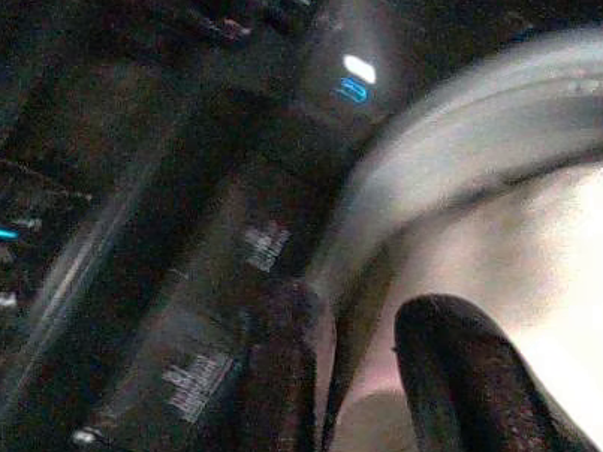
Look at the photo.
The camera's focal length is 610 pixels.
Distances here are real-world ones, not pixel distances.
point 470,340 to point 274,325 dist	3 centimeters
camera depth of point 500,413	7 centimeters
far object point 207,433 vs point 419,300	point 419,300
